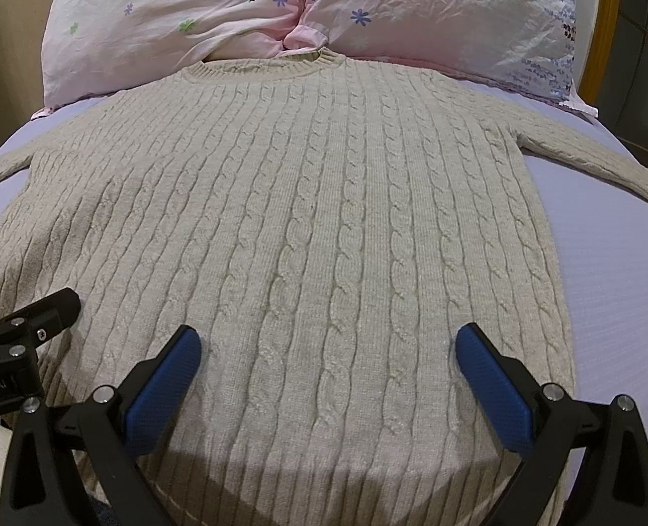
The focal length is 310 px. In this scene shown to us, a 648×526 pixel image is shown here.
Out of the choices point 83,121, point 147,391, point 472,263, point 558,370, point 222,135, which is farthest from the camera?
point 83,121

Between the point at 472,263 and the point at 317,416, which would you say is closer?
the point at 317,416

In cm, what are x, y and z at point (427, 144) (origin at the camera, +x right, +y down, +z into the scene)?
(7.1, -8.0, 18.9)

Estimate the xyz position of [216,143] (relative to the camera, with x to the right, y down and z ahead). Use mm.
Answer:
(-78, -86, 201)

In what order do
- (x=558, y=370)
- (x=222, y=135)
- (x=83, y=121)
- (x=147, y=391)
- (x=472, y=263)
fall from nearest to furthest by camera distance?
(x=147, y=391) < (x=558, y=370) < (x=472, y=263) < (x=222, y=135) < (x=83, y=121)

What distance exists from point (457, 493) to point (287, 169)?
0.586 ft

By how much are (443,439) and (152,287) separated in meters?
0.132

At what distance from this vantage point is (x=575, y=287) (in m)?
0.119

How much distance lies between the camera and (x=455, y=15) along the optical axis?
0.269 meters

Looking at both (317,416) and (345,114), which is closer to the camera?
(317,416)

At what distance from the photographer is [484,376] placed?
8.2 cm

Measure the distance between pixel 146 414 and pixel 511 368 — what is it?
10.2 centimetres

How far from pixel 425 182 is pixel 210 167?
13.2 cm

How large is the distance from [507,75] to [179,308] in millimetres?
479

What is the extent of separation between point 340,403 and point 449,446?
0.040m

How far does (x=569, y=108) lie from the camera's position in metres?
0.317

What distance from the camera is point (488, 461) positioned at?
0.253 ft

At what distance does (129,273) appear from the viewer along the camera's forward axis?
0.421 feet

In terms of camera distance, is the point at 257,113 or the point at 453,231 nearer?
the point at 453,231

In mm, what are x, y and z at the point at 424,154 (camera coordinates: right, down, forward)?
(65, -69, 181)

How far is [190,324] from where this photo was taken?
0.369 feet

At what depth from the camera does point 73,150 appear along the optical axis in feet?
0.751

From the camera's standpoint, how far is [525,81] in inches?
12.52
